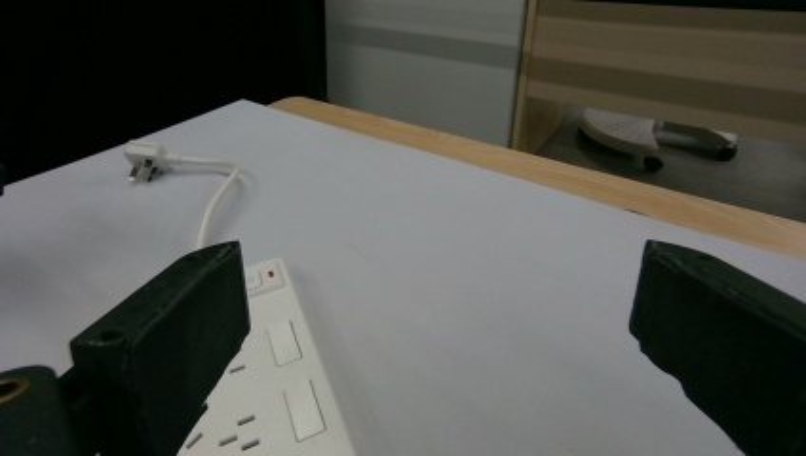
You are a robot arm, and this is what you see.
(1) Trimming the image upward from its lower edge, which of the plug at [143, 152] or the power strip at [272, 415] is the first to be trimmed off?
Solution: the power strip
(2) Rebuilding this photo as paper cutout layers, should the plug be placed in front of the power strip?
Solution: no
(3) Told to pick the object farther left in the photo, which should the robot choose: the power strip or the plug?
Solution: the plug
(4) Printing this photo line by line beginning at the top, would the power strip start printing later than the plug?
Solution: yes
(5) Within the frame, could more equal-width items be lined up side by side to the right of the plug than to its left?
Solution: yes
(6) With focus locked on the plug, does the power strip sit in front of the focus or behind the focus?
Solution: in front of the focus
